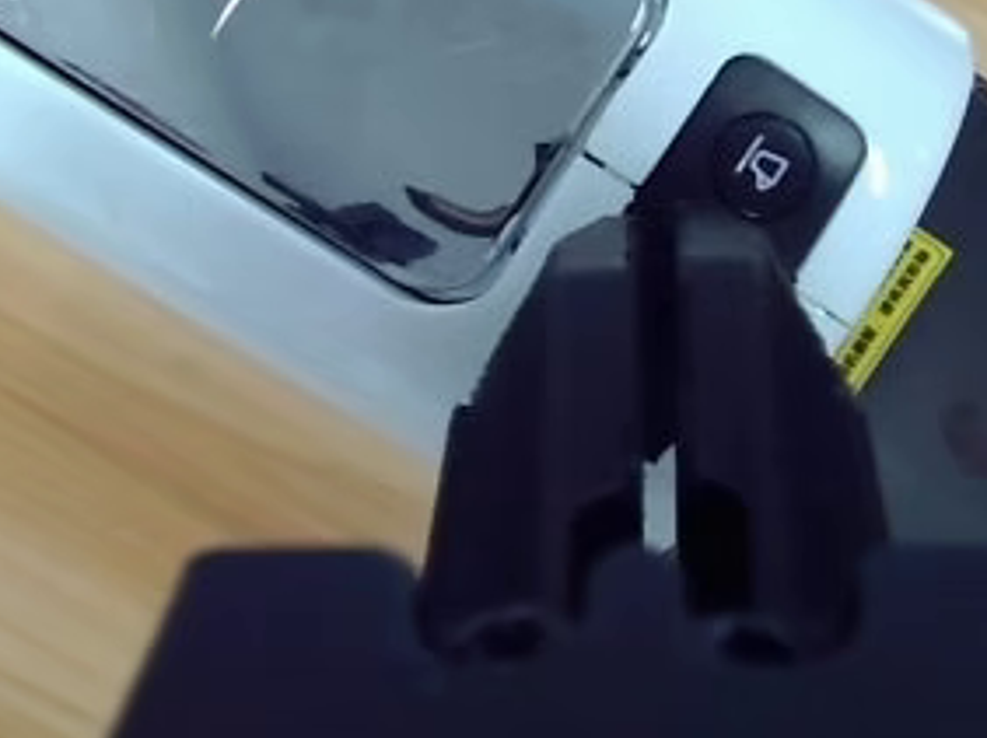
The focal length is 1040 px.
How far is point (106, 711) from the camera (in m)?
0.342
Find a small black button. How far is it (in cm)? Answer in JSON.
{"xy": [761, 152], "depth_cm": 12.1}
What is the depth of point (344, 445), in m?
0.342
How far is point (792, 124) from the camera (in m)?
0.121
